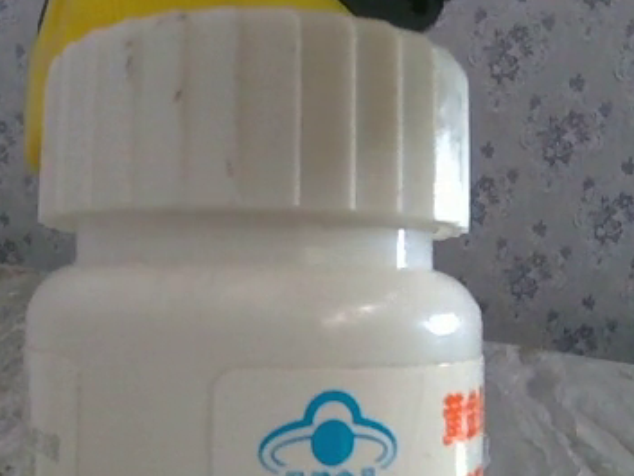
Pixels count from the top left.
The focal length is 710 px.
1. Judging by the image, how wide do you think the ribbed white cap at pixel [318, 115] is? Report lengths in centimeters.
about 1.5 cm
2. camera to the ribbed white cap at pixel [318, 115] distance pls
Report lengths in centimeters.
about 5.1 cm
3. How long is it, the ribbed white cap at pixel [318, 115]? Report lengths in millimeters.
about 36 mm
